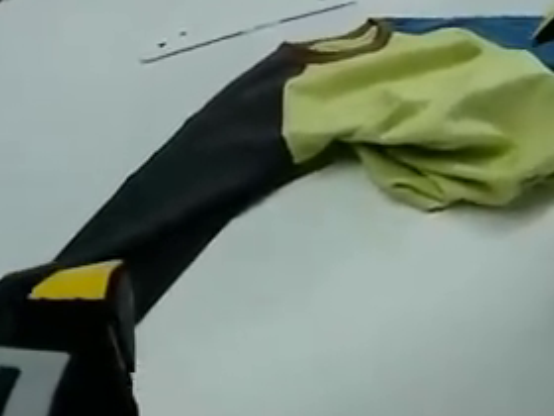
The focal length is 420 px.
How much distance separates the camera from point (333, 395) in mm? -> 202
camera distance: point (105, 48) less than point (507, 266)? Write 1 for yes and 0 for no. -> 0
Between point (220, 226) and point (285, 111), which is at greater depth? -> point (285, 111)
